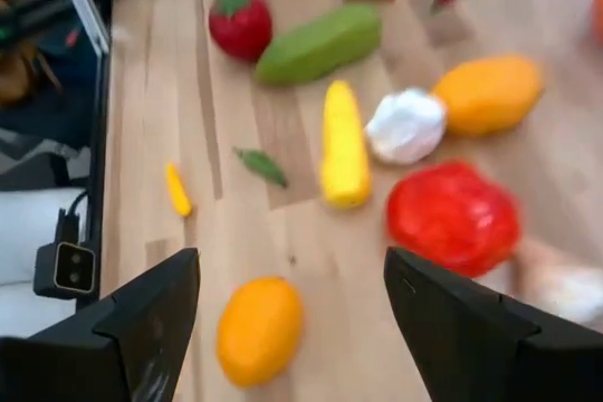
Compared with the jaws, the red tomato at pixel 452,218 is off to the right.
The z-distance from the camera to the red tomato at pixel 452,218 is 22 centimetres.
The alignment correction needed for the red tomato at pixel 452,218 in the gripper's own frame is 11 centimetres right and 3 centimetres down.
